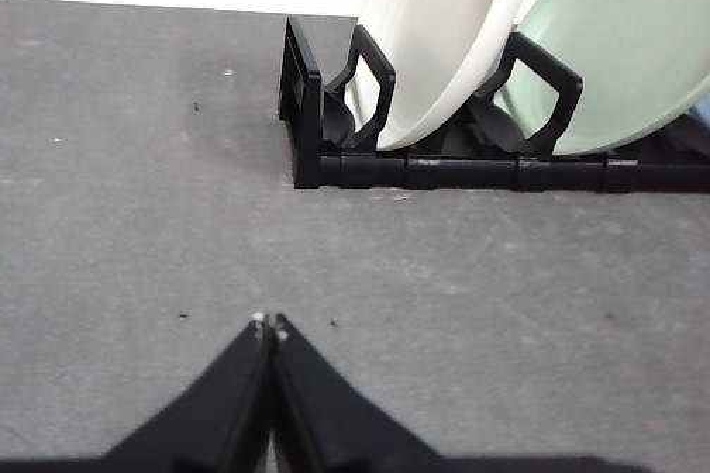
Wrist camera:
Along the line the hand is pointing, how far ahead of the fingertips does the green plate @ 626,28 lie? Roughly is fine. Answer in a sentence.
Along the gripper's pointing direction, the green plate @ 626,28 lies ahead of the fingertips by 14 in.

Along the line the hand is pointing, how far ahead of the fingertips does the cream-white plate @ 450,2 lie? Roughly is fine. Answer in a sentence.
Along the gripper's pointing direction, the cream-white plate @ 450,2 lies ahead of the fingertips by 13 in.

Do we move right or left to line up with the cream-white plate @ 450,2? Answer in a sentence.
The lateral correction needed for the cream-white plate @ 450,2 is to the right.

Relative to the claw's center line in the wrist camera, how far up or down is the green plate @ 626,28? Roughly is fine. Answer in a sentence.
For the arm to point straight at the green plate @ 626,28, its up/down shift in the gripper's own frame is 1 in up.

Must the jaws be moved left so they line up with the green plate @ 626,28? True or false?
false

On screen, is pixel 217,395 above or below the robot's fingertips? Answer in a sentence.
Pixel 217,395 appears below the robot's fingertips in the photo.

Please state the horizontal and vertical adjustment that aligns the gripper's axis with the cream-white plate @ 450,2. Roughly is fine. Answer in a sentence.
To line the gripper up with the cream-white plate @ 450,2 in its own frame, it should move 5 in right and 2 in up.

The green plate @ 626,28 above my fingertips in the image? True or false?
True.

